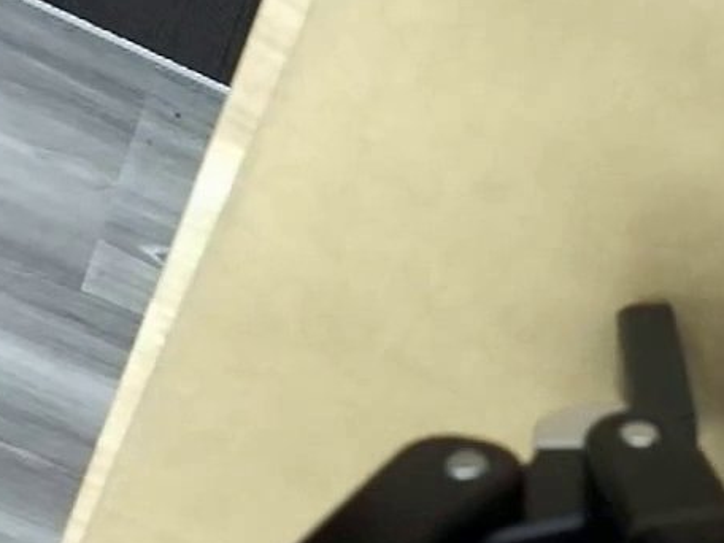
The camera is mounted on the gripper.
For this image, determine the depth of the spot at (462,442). Approximately 12.2 cm.
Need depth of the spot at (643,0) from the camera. Roughly 15.1 cm.
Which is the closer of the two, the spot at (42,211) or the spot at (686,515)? The spot at (686,515) sits closer.
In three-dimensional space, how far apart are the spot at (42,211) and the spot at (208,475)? Around 113.5 cm.
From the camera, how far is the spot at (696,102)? Looks like 15.4 cm.
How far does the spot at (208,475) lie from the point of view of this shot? 19.0 cm.
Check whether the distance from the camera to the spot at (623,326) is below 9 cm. no
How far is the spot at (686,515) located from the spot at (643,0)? I'd say 7.6 cm.
